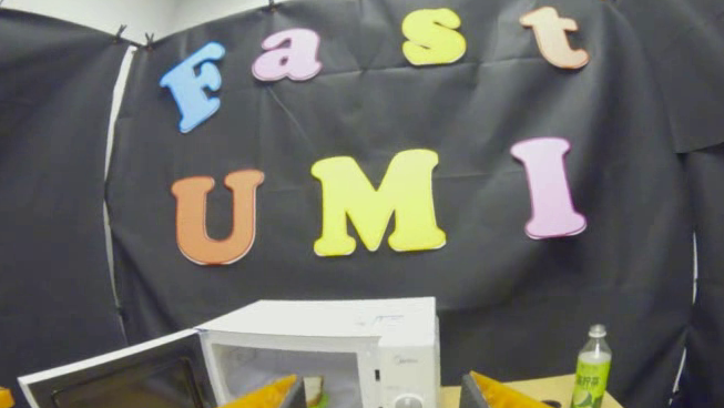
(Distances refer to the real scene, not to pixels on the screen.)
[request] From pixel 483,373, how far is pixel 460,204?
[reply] about 0.487m
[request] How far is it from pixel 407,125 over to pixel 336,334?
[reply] about 0.627m
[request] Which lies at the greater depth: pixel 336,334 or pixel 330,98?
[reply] pixel 330,98
